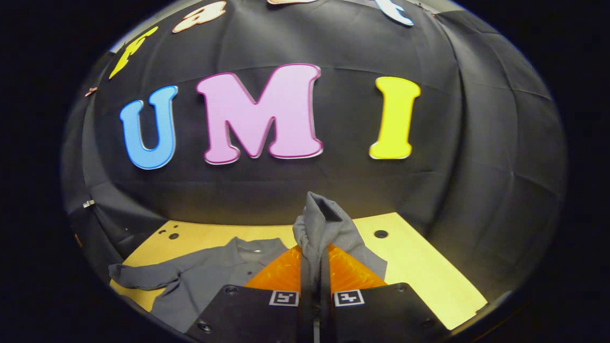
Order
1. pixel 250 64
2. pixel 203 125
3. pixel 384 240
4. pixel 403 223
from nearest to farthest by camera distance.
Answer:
pixel 250 64
pixel 203 125
pixel 384 240
pixel 403 223

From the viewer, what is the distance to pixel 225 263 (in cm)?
42.0

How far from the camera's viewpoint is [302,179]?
0.54 m

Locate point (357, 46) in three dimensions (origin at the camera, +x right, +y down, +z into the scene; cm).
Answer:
(15.5, -43.2, 37.1)

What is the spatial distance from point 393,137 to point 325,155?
24.2 centimetres

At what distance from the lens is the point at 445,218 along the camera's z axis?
0.53 meters

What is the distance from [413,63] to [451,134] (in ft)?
1.18

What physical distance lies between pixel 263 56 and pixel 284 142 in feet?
0.99

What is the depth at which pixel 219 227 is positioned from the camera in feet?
2.09

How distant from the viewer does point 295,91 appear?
419 millimetres

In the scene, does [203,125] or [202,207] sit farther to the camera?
[202,207]

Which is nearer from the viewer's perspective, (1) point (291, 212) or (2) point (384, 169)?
(2) point (384, 169)

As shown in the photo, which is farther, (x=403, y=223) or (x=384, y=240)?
(x=403, y=223)

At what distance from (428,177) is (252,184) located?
0.69m

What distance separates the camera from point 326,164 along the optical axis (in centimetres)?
52.7

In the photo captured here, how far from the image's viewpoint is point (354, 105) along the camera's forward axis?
0.45 meters

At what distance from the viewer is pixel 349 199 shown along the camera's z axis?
601 millimetres

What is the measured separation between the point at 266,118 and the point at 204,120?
0.646ft

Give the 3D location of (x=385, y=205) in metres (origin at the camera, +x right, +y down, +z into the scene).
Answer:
(0.331, 0.161, 0.636)

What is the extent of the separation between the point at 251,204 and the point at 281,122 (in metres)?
0.34

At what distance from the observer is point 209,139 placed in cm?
45.3

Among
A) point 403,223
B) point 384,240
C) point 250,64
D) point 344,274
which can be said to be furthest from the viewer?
point 403,223

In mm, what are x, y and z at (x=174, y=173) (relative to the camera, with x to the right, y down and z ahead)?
(-464, 7, 479)
